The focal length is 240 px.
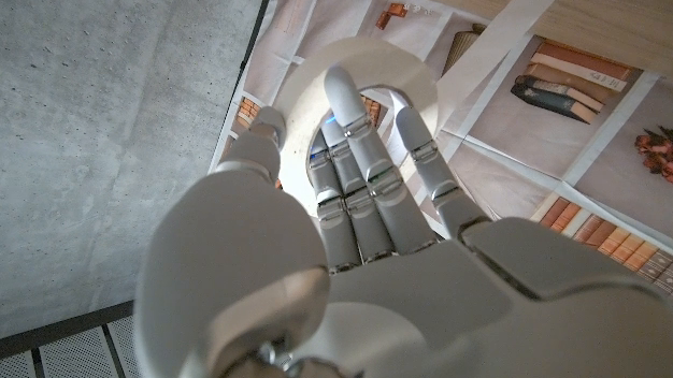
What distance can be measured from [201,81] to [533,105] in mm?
981

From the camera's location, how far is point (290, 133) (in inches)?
5.08

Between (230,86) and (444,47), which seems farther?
(230,86)

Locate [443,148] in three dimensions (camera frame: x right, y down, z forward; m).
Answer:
(0.209, -0.072, 0.478)

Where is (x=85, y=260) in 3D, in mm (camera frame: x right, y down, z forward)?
(-987, 259, 906)

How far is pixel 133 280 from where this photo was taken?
1.118 metres

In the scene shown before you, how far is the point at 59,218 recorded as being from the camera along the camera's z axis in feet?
2.542

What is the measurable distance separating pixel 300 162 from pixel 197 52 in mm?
926

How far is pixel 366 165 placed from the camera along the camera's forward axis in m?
0.112

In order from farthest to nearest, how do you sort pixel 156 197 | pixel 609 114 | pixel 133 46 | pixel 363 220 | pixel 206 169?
pixel 206 169 → pixel 156 197 → pixel 133 46 → pixel 609 114 → pixel 363 220

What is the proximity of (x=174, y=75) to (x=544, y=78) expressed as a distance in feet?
3.281

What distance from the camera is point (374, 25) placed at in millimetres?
579

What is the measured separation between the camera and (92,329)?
3.303 ft

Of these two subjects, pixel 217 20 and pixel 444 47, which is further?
pixel 217 20

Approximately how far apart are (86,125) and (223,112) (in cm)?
42.5

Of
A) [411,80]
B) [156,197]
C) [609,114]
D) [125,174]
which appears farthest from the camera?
[156,197]

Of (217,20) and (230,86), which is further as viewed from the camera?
(230,86)

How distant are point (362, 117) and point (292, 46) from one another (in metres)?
0.716

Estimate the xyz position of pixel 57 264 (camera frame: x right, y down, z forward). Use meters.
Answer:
(-1.019, 0.255, 0.839)

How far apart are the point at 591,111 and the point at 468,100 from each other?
172 millimetres

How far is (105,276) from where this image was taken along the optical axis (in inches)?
39.46

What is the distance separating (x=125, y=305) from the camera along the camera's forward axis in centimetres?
114.0

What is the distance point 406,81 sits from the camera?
14.1cm
